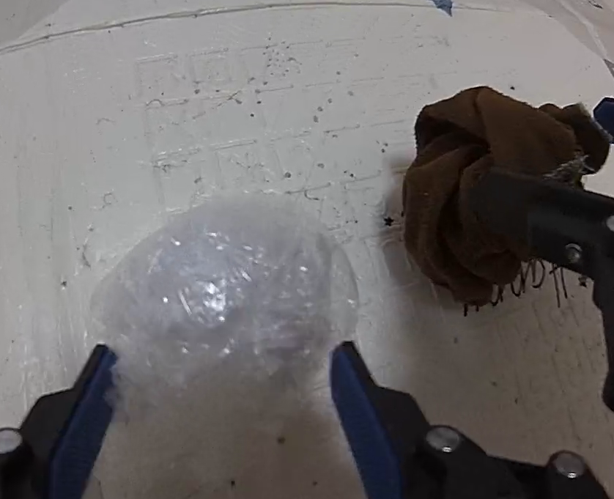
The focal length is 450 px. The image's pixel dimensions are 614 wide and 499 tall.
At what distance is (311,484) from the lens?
0.139 metres

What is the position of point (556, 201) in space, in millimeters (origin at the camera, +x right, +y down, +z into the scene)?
(58, -10, 92)

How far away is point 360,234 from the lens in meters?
0.182

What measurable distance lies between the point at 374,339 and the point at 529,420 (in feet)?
0.261

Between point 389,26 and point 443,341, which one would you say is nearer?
point 443,341

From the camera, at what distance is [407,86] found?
219 millimetres

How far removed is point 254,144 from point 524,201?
119 millimetres

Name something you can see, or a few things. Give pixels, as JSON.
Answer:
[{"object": "crinkled clear plastic ball", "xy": [223, 294]}]

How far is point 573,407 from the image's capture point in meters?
0.169

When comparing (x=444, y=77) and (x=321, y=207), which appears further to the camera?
(x=444, y=77)

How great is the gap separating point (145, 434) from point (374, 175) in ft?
0.454

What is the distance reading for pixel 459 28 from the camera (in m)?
0.256

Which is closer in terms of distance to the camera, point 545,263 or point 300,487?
point 300,487

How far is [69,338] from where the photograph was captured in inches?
5.42

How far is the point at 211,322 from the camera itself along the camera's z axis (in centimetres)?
12.8

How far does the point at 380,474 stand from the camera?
8.1 centimetres

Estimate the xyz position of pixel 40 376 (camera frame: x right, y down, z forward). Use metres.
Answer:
(-0.090, 0.045, 0.131)

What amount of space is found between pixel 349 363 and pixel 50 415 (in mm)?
71
